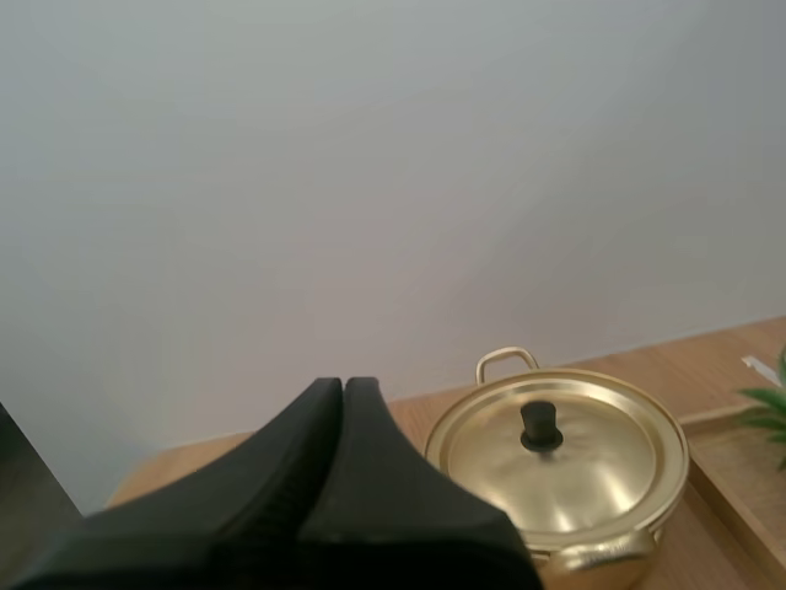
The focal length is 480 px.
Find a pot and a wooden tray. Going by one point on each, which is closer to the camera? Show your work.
Pot: at (569, 449), depth ~ 30.8 cm
Wooden tray: at (735, 473), depth ~ 34.0 cm
Comparison: 30.8 < 34.0
Closer to the camera: pot
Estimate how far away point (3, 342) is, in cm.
50.7
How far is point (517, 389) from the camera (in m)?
0.389
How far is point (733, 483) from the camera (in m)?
0.333
